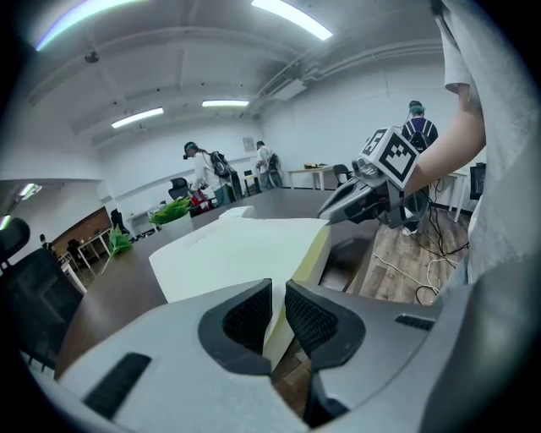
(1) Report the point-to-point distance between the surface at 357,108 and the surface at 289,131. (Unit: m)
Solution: 2.20m.
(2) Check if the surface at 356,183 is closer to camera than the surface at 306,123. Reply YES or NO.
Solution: YES.
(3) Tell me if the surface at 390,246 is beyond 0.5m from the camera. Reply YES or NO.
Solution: YES.
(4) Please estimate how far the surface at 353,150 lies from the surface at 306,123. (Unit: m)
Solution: 1.62m.
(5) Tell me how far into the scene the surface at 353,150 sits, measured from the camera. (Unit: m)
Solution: 2.69m.
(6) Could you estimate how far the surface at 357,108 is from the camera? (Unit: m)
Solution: 2.12m.
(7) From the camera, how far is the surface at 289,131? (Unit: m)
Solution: 3.75m.
